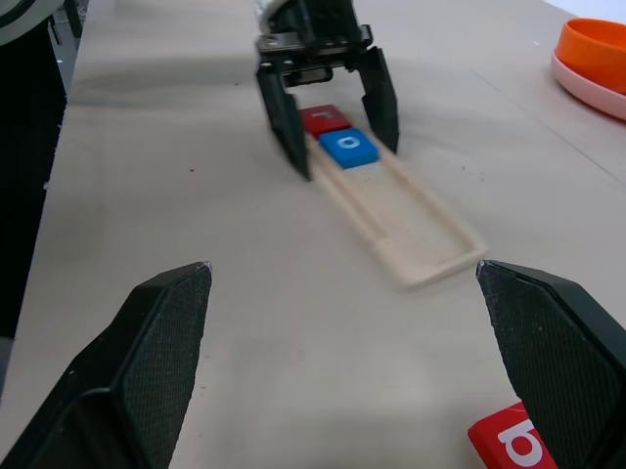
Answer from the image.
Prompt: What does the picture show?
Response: A black robot gripper reaches over a pale wooden tray holding a red block and a blue block on a light tabletop.

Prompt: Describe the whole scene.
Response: On a light tabletop, a black gripper straddles one end of a pale wooden tray that holds a red block and a blue block. Another red block with a white letter lies near the bottom right, partly hidden by one of the dark gripper fingers in the foreground. An orange bowl-like item sits on a pink dish at the upper right.

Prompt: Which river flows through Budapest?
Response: The Danube

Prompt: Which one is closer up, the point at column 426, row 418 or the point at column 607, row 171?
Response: The point at column 426, row 418

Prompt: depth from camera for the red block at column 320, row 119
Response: 0.278 meters

